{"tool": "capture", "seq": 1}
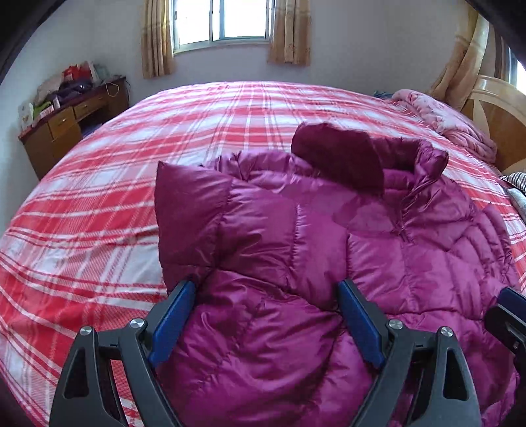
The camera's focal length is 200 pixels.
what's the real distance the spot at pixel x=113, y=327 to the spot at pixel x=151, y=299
1.7 inches
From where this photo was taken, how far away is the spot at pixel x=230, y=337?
3.4 inches
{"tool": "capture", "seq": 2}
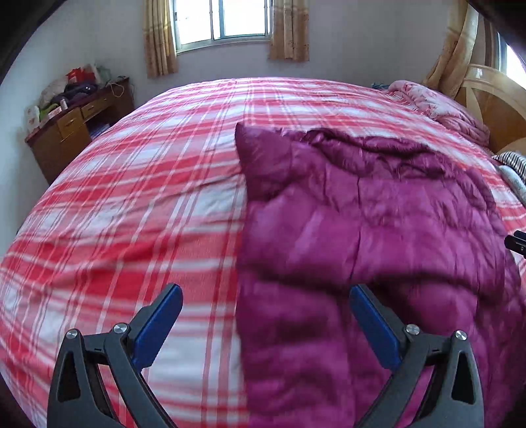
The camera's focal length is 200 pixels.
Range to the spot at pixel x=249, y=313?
4.6 inches
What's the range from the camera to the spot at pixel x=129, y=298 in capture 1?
5.0 inches
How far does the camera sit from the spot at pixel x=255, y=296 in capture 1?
3.8 inches
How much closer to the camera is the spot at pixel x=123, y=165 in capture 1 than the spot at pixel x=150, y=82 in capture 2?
45.6 inches
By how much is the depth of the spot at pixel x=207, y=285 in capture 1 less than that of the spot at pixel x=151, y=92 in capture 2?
55.4 inches
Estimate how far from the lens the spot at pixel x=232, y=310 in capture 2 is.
5.4 inches
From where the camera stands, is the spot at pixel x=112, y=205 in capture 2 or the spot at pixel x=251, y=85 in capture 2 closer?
The spot at pixel x=112, y=205 in capture 2
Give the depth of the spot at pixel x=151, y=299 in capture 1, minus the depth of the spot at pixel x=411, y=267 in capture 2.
0.8 inches
